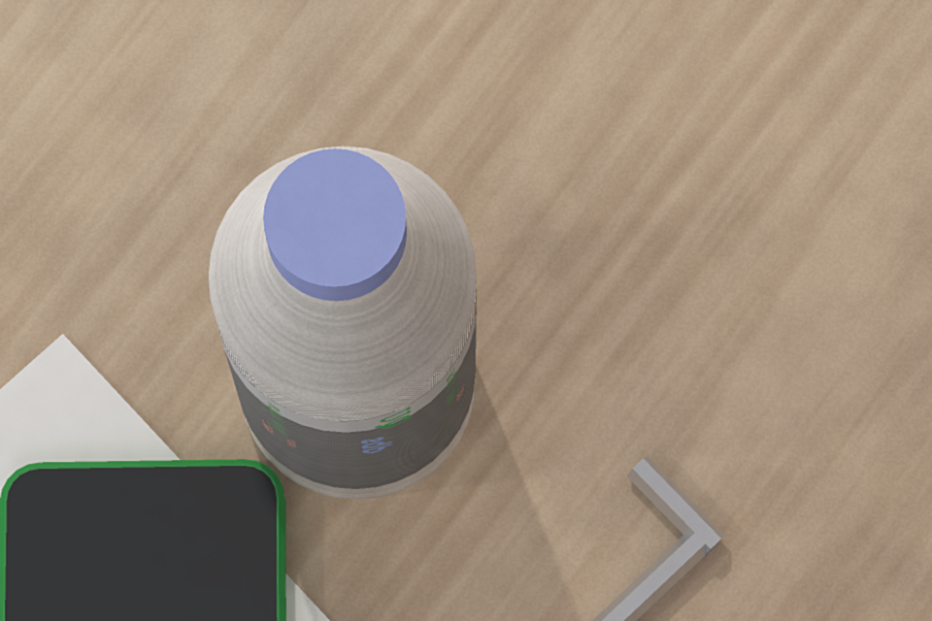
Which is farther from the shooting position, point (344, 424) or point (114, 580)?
point (114, 580)

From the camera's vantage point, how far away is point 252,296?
2.561ft

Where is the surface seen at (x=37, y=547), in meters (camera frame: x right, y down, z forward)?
(-0.107, 0.059, 0.893)

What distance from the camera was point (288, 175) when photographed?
752 millimetres

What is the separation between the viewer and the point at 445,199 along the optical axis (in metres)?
0.80

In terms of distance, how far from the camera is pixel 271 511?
0.90 metres

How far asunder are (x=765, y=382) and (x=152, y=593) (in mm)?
164

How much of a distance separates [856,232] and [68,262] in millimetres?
203

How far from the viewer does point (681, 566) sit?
895 millimetres

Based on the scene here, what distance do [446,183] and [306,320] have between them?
0.16 metres

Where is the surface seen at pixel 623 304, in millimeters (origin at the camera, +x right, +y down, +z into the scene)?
(40, -2, 917)

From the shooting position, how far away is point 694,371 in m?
0.91

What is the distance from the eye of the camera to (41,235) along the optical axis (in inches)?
36.26

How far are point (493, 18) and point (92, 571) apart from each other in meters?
0.18

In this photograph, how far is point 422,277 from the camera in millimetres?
778

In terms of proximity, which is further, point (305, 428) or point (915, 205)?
point (915, 205)

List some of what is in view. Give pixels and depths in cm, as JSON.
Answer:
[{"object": "bottle", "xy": [349, 319], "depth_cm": 77.0}]
